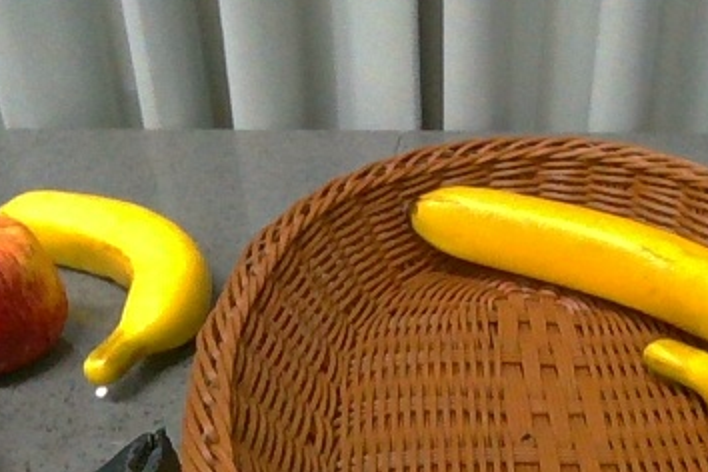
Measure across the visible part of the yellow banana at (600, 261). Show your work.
Real size ≈ 3.9 cm
Endpoints: (589, 292), (617, 217)
Size in the image = √((617 − 589)² + (292 − 217)²) = 80 px
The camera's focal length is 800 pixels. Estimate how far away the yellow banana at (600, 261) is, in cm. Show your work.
Depth = focal length × real size / size in the image = 800 × 3.9 / 80 = 39.0 cm
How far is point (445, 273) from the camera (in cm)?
42.4
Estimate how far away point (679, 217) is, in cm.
41.2
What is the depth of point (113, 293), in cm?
43.4
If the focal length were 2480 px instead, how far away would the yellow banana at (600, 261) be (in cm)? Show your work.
Depth = focal length × real size / size in the image = 2480 × 3.9 / 80 = 120.9 cm
